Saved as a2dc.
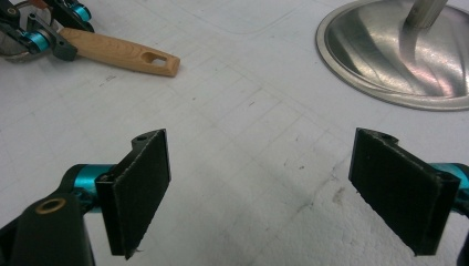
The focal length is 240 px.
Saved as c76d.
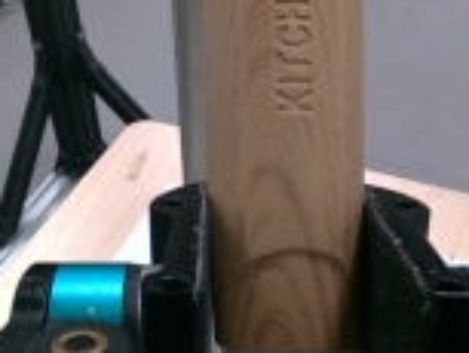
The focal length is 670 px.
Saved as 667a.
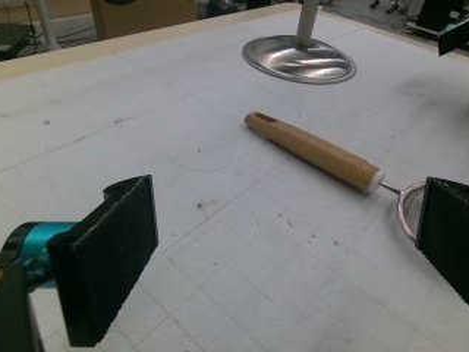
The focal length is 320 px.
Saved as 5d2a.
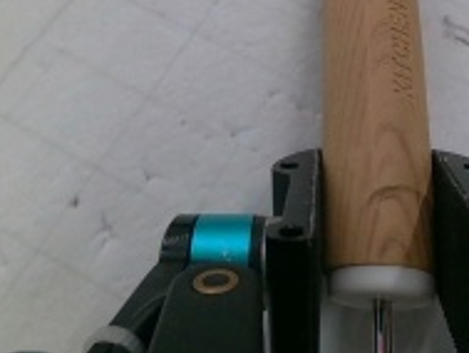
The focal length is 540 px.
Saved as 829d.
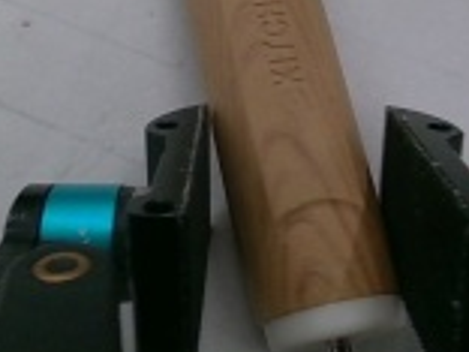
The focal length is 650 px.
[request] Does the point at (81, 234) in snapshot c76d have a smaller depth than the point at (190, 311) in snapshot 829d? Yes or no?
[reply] no
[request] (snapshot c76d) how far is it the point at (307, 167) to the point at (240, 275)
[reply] approx. 18 millimetres
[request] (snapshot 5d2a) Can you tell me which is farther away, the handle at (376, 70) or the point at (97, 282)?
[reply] the point at (97, 282)
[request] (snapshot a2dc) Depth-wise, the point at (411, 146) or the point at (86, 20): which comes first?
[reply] the point at (411, 146)
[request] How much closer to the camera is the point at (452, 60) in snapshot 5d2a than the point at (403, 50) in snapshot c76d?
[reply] 1856 millimetres
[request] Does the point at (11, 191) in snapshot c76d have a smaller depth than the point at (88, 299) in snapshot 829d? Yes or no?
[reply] no
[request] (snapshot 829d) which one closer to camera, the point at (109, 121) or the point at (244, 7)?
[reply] the point at (244, 7)
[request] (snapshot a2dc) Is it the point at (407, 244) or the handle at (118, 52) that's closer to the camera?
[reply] the point at (407, 244)
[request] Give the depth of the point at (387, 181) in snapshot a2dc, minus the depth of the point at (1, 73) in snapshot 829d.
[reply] -40 millimetres
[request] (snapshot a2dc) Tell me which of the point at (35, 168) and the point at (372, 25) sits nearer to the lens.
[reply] the point at (35, 168)
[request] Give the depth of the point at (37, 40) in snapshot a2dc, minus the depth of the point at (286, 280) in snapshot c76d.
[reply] 110 millimetres
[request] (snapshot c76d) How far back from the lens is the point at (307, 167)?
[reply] approx. 92 millimetres
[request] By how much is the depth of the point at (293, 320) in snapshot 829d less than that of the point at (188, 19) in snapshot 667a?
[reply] 1701 millimetres
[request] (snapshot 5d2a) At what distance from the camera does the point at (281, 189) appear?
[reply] approx. 90 millimetres
